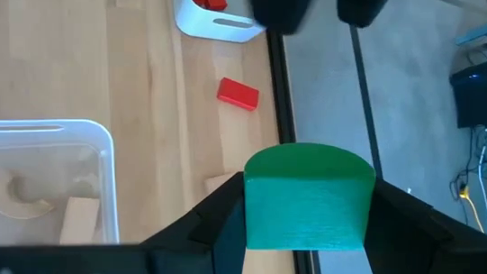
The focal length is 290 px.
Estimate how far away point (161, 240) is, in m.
0.060
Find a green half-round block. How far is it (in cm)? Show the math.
Location: (309, 181)
Endpoints: (245, 196), (371, 196)
Span in pixels = 371 - 245 = 126 px
True span ≈ 3.8 cm
Distance = focal length × true span / span in pixels = 290 × 3.8 / 126 = 8.7 cm
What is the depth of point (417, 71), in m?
2.172
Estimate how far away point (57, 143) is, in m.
0.320
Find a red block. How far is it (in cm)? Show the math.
Location: (237, 94)
Endpoints: (220, 87), (258, 101)
Span in pixels = √((258 - 220)² + (101 - 87)²) = 40 px
True span ≈ 6.2 cm
Distance = focal length × true span / span in pixels = 290 × 6.2 / 40 = 45.0 cm
